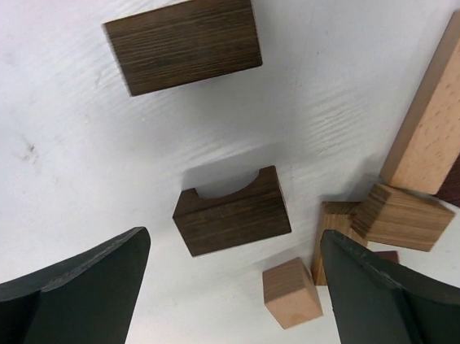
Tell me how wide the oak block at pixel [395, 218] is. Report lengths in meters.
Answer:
0.031 meters
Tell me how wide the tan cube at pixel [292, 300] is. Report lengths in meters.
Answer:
0.034 meters
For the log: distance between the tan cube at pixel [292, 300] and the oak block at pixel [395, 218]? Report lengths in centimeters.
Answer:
8.1 centimeters
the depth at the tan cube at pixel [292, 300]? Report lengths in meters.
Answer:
0.203 meters
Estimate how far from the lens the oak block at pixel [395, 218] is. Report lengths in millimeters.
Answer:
174 millimeters
